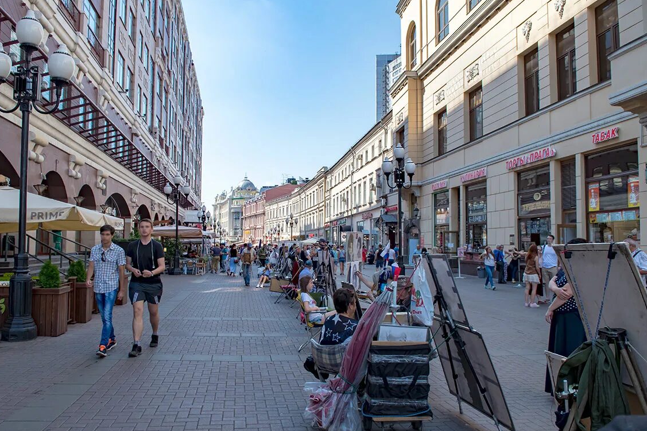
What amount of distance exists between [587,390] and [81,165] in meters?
19.0

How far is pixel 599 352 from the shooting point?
9.52ft

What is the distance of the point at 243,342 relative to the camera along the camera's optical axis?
8330 mm

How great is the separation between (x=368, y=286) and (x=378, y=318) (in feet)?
18.4

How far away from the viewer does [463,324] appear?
4.54 meters

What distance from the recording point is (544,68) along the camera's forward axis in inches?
728

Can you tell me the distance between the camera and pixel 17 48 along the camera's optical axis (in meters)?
13.7

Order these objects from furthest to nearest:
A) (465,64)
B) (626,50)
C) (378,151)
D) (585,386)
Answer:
(378,151) → (465,64) → (626,50) → (585,386)

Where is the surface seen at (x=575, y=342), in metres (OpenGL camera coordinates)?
(2.45, -1.24, -4.78)

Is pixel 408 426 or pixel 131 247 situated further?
pixel 131 247

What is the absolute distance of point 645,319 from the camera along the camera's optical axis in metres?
2.84

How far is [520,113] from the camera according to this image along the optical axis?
65.6ft

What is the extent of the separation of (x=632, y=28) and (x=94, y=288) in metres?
15.2

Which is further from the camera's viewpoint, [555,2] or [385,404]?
[555,2]

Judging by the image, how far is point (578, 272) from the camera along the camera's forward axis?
133 inches

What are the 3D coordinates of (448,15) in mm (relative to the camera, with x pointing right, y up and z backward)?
(6679, 10691, -26240)

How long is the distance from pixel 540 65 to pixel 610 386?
60.8 ft

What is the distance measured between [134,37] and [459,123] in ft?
62.7

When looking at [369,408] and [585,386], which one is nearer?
[585,386]

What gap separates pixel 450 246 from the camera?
2638 cm

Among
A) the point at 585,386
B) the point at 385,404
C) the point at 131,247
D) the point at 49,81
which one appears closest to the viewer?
the point at 585,386

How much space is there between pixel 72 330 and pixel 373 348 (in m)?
6.87

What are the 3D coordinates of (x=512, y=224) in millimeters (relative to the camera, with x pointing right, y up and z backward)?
(7854, -384, -20431)
